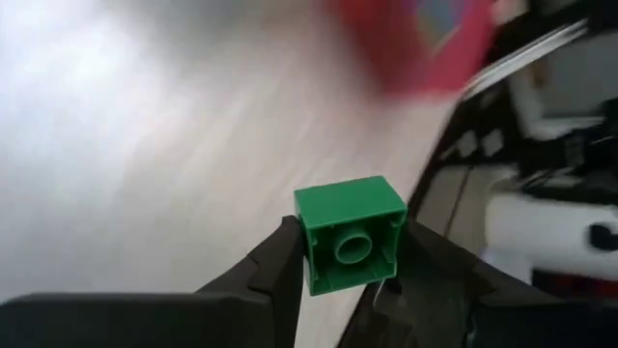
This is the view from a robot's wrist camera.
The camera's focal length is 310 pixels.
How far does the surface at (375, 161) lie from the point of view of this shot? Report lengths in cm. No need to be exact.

27 cm or so.

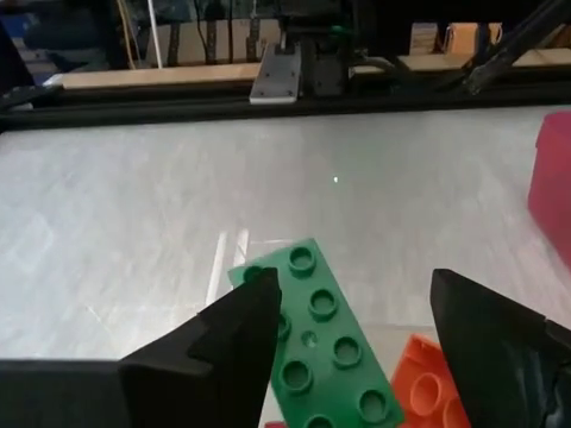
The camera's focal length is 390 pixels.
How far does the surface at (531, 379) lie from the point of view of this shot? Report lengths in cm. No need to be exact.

6 cm or so.

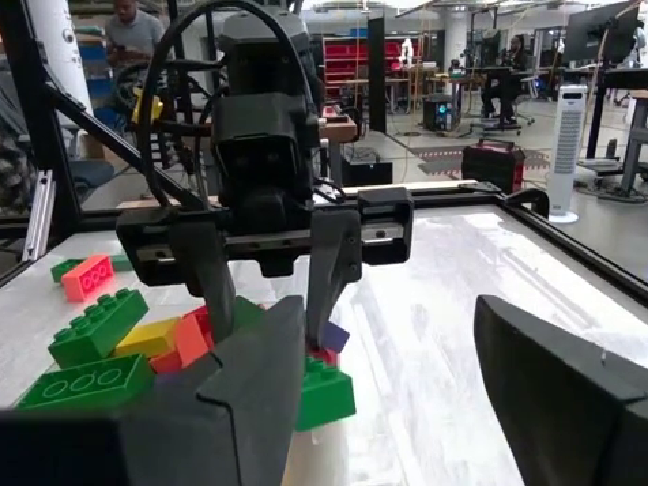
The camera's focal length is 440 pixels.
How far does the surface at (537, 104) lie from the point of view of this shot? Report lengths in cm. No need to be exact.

446 cm or so.

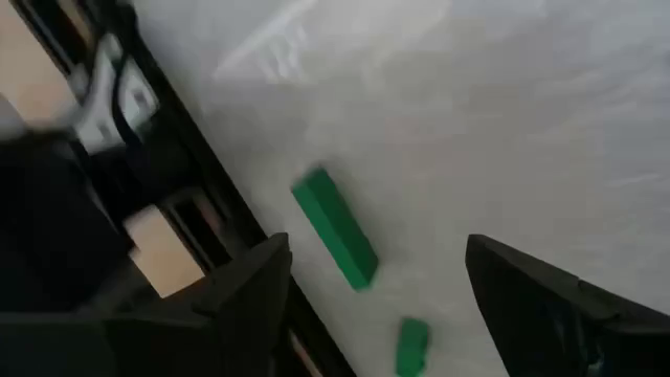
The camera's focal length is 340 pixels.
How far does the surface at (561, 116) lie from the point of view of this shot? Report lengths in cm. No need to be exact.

19 cm or so.

